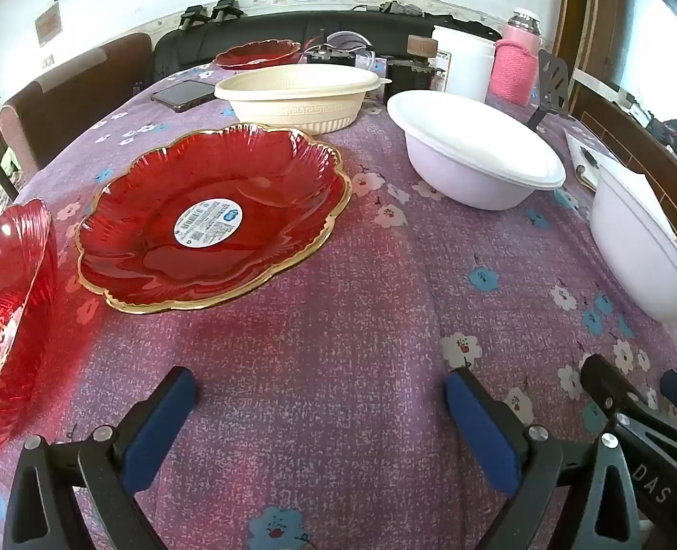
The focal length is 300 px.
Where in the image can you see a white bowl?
(471,151)

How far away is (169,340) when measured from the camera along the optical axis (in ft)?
0.379

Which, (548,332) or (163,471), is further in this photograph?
(548,332)

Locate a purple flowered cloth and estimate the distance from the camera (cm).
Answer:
(346, 320), 12.8 cm

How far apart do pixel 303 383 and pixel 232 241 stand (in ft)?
0.288

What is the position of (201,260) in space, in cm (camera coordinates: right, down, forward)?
(-7.2, -0.8, 14.5)

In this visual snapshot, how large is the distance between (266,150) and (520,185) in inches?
6.16

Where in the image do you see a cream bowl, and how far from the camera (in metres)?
(298, 96), 0.175 metres

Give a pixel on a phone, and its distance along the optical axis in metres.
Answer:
(183, 94), 0.328 metres

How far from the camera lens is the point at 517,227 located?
0.582 ft

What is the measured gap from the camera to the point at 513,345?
0.405 feet

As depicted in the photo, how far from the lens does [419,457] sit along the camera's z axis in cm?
9.2

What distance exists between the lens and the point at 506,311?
5.33 inches

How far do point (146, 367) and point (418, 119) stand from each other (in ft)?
0.767

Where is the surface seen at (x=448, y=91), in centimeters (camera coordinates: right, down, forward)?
(14.0, -22.7, 29.7)

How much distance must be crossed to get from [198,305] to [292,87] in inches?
10.39

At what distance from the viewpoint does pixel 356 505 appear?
81 millimetres

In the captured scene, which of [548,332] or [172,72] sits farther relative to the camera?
[172,72]

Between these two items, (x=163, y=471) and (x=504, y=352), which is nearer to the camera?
(x=163, y=471)

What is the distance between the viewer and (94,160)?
220mm

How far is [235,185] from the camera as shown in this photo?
0.183m
